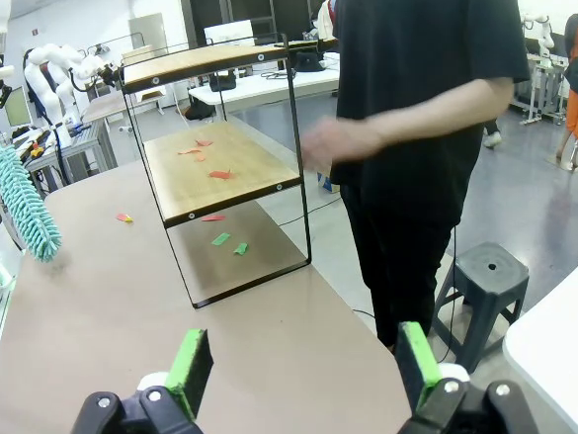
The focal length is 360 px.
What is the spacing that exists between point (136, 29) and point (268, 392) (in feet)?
22.344

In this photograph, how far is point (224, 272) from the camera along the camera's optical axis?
1.962 ft

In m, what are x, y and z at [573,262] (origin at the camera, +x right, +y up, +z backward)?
(1.654, -0.249, -1.587)

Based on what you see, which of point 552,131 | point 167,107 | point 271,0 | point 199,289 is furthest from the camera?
point 271,0

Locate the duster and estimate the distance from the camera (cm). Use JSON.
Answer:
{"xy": [23, 203], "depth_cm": 60.6}

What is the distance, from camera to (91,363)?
44.4cm

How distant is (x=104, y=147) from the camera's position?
2356 millimetres

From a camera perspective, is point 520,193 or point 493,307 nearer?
point 493,307

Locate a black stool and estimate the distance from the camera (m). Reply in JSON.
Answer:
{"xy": [487, 278], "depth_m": 1.039}

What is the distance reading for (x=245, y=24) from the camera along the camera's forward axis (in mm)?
5030

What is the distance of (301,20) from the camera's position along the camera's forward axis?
286.70 inches

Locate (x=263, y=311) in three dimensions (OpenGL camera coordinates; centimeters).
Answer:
(-3.8, -13.9, -51.0)

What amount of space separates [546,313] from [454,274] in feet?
2.446

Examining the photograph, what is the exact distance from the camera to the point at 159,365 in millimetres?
438

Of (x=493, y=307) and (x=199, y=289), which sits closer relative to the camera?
(x=199, y=289)

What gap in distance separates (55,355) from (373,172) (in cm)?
65.3

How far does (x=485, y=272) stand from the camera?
106.5cm

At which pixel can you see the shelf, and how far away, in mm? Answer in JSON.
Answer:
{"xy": [226, 169], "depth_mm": 566}

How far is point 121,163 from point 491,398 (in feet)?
12.356

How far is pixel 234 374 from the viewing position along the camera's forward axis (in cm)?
42.1
